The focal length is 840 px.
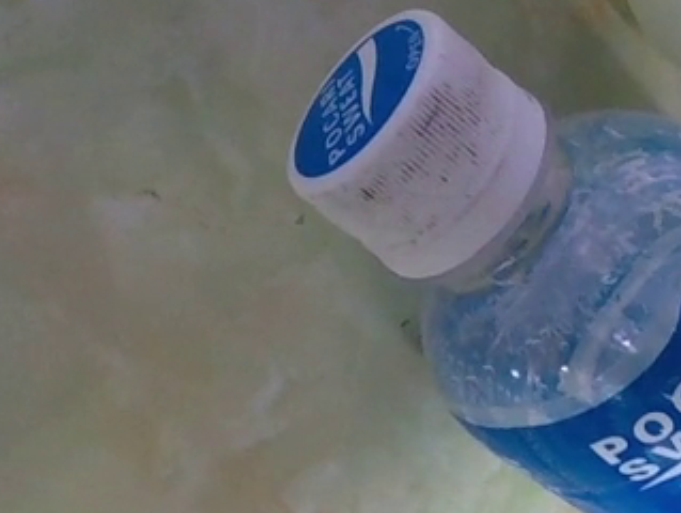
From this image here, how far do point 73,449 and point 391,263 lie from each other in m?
0.05

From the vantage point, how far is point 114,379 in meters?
0.13

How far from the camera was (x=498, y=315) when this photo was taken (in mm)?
120

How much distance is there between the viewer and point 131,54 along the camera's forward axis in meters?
0.13

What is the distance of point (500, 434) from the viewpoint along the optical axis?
0.12 metres

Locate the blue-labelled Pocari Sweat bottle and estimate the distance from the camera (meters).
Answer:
(645, 394), 0.110 meters

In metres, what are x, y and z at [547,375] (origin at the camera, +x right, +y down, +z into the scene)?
(0.029, 0.016, 0.114)

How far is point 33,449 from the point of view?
121 mm

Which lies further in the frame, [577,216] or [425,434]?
[425,434]

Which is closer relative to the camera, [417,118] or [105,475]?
[417,118]

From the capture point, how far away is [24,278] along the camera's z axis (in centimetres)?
12.1

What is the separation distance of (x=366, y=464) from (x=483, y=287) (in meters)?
0.05

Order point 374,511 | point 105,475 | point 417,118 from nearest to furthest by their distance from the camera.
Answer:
point 417,118 < point 105,475 < point 374,511

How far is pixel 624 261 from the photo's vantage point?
0.11 m

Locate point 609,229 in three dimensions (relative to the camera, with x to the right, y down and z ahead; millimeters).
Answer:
(38, -4, 115)

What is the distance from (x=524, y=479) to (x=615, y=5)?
4.17 inches

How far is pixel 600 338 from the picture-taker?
0.11 metres

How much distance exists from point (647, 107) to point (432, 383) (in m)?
0.09
